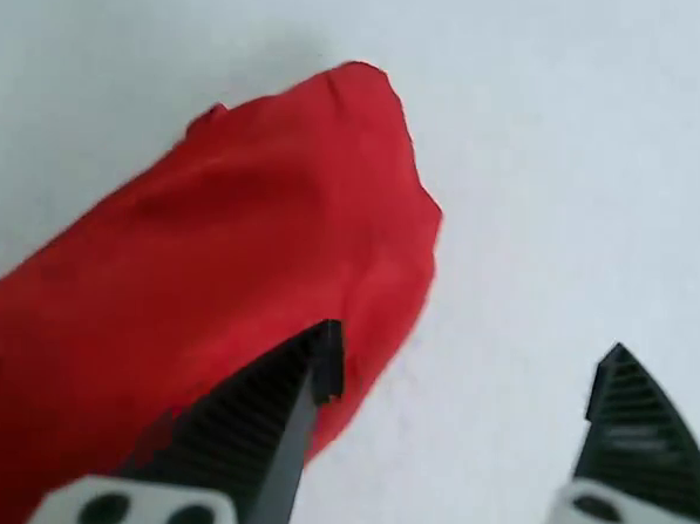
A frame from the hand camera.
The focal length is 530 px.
Compare the depth of the spot at pixel (296, 389) and the spot at pixel (486, 334). Which is farther? The spot at pixel (486, 334)
What distance is there between the spot at pixel (296, 389) and the spot at pixel (592, 158)? [centimeters] ~17.8 cm
Calculate the distance from the spot at pixel (66, 225) to the spot at pixel (489, 134). [centimeters] ~18.2 cm
Measure the straight-line distance from the spot at pixel (551, 149) to the spot at pixel (156, 453). [centimeters] ~19.7 cm
Estimate how far from the lens the spot at pixel (592, 158) is. [centimeters] ~22.4 cm
How far is the spot at pixel (551, 149) from me, looking through this camera? [centimeters] ~22.4 cm
What's the distance from my viewpoint to the spot at pixel (66, 225)? [centimeters] ~22.7 cm
